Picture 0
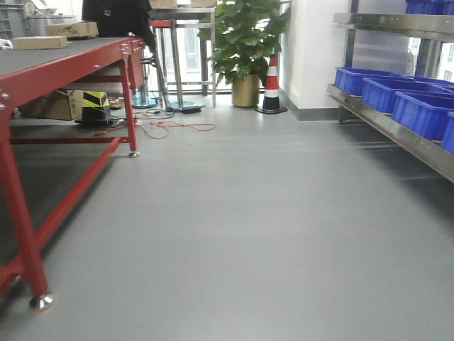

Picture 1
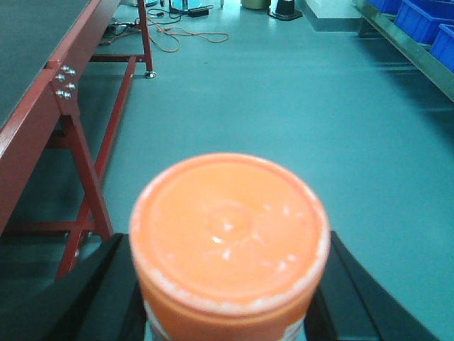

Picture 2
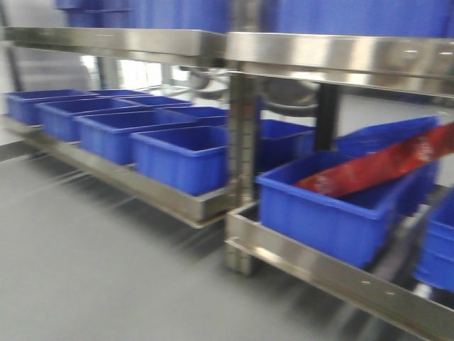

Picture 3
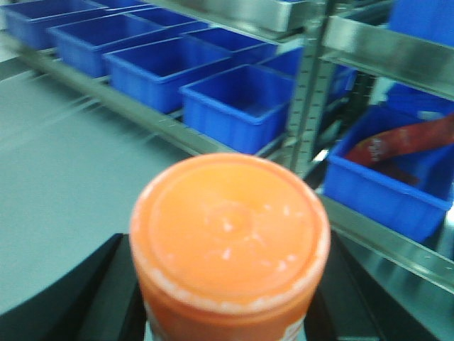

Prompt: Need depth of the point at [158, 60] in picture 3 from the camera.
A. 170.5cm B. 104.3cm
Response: A. 170.5cm

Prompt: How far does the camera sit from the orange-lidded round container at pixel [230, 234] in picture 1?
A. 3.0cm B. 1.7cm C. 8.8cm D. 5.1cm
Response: C. 8.8cm

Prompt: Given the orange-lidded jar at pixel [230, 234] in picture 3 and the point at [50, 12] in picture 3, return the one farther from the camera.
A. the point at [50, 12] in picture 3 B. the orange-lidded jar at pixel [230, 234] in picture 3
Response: A. the point at [50, 12] in picture 3

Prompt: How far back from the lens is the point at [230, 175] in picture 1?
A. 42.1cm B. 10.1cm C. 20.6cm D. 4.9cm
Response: B. 10.1cm

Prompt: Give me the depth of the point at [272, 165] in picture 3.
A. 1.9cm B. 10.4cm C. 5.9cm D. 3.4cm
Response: B. 10.4cm

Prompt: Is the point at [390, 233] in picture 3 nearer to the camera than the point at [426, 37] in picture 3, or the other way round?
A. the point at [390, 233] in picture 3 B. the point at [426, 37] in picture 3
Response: B. the point at [426, 37] in picture 3

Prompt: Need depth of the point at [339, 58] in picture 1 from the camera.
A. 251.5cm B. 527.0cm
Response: A. 251.5cm

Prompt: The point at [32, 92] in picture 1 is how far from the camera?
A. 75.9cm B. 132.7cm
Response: A. 75.9cm

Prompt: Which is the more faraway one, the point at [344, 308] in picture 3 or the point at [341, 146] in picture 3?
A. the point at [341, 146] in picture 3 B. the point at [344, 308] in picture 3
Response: A. the point at [341, 146] in picture 3

